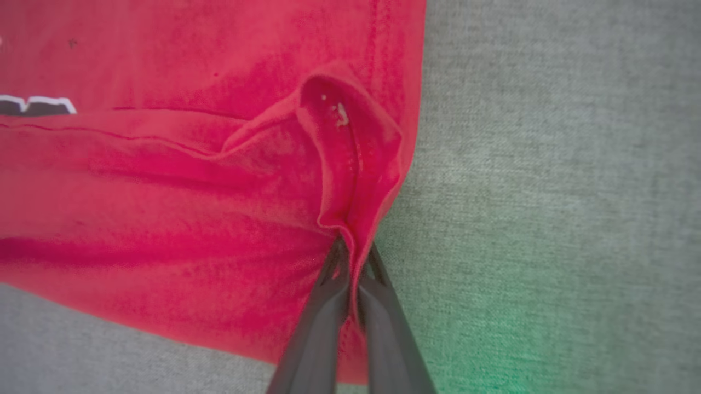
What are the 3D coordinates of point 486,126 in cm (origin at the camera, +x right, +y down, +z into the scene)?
(4.3, -2.2, 8.6)

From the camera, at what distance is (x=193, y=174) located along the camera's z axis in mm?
96

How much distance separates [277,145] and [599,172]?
0.101 meters

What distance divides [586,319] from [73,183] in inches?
7.44

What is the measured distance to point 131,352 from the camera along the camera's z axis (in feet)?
0.350

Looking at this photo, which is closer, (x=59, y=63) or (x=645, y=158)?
(x=645, y=158)

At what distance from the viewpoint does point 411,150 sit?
0.087m

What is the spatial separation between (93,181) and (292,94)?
87 millimetres

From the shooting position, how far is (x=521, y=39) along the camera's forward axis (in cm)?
8.6

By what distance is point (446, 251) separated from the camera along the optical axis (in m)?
0.086

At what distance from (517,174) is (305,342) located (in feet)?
0.252

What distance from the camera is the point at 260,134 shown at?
0.287 feet

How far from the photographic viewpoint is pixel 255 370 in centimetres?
9.6

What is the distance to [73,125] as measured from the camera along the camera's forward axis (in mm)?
100

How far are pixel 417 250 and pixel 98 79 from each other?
0.476ft

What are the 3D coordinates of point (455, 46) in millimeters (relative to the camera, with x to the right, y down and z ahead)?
(35, -50, 89)

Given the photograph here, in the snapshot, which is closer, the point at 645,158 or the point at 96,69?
the point at 645,158

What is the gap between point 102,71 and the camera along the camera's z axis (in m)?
0.108

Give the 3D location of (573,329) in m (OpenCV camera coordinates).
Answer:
(0.068, 0.041, 0.080)

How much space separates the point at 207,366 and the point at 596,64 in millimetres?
170
